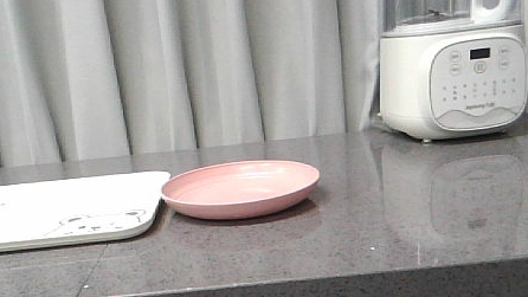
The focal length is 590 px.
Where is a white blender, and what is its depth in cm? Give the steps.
Pixel: (454, 52)
Edge pixels: (380, 43), (522, 43)
Apparent span = 522 - 380 = 142 px
True span ≈ 21.7 cm
Distance from the camera = focal length * true span / apparent span = 590 * 21.7 / 142 = 90.2 cm
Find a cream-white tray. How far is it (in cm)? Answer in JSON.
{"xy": [103, 207], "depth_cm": 75.8}
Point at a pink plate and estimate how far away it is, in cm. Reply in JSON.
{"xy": [237, 189], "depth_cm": 76.3}
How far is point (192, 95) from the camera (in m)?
1.105
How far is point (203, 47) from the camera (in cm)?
108.4
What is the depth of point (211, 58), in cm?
109.1
